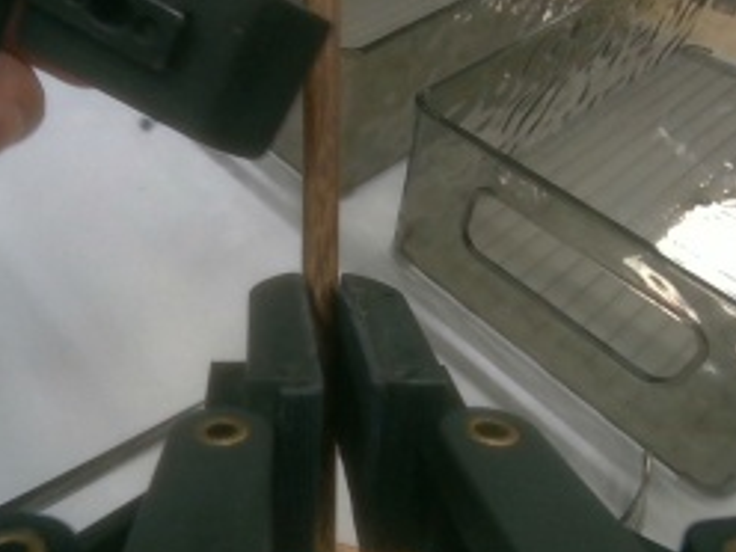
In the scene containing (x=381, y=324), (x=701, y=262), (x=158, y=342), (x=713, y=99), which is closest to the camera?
(x=381, y=324)

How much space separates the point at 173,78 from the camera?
8.6 cm

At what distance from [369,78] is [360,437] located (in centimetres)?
20.7

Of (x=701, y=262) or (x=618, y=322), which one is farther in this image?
(x=701, y=262)

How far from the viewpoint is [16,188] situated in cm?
28.5

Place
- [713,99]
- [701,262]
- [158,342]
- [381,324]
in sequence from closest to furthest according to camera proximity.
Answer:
[381,324] < [158,342] < [701,262] < [713,99]

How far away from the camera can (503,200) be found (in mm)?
222

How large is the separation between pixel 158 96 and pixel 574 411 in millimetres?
202

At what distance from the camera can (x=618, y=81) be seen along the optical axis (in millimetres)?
371

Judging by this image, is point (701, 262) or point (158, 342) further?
point (701, 262)

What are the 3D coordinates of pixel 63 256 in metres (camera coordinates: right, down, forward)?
(-0.131, -0.008, 0.263)

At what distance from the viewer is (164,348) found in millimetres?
240

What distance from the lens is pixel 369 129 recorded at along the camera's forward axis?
285mm

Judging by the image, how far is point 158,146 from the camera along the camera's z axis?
31.4cm

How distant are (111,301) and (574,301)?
6.83 inches

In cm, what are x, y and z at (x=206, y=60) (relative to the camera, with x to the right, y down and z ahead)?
(-2.2, -2.9, 8.5)

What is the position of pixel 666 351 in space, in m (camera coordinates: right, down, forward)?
(0.087, 0.023, 0.208)

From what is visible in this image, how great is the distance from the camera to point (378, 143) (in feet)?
0.971

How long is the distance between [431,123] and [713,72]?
25.0cm

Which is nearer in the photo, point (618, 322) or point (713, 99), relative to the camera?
point (618, 322)

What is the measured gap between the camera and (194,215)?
0.287 metres

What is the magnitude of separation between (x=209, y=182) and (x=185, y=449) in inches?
10.07

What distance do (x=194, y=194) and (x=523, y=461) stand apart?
256 millimetres
